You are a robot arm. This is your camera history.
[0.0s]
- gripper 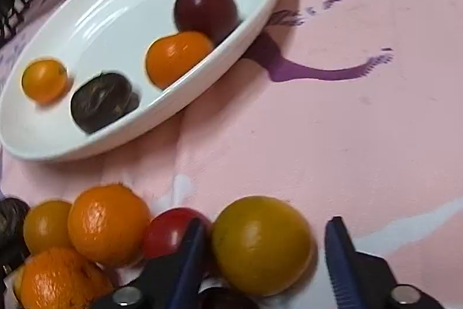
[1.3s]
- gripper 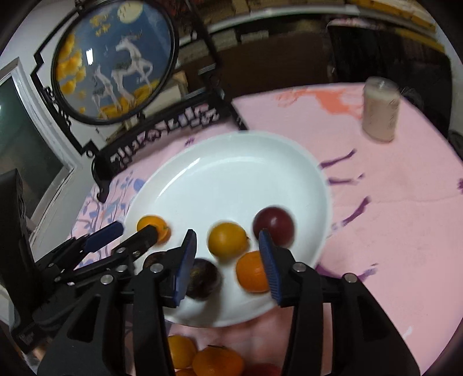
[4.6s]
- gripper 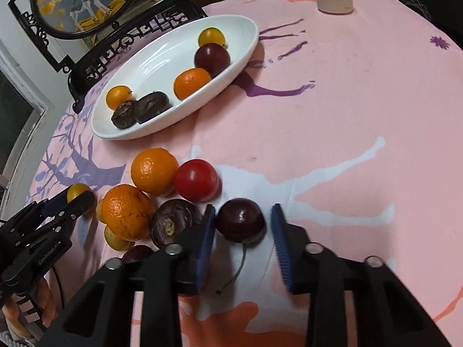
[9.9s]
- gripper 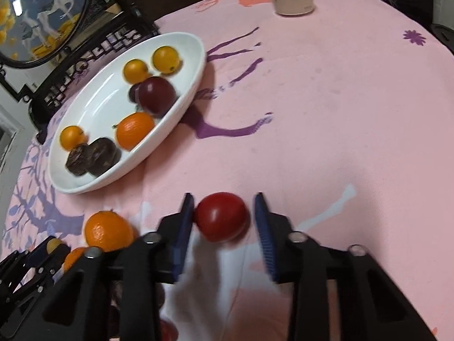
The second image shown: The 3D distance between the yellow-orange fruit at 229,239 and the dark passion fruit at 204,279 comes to forty-two millimetres.
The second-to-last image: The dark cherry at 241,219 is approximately twenty-eight millimetres in width.
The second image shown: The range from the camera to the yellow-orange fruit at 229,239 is one hundred forty-eight millimetres.
